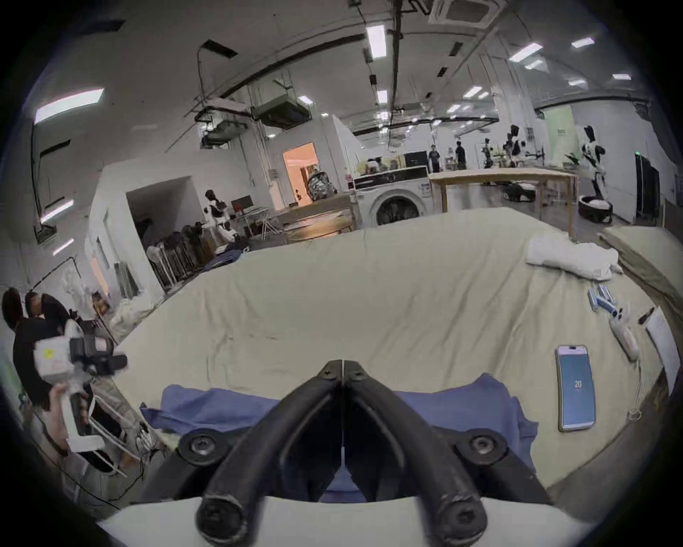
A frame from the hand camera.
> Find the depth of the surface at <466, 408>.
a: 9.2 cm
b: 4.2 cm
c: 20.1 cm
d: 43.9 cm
c
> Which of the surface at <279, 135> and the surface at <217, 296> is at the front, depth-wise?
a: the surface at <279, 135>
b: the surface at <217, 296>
b
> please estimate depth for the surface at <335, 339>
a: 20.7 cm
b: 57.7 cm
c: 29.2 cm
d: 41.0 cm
d
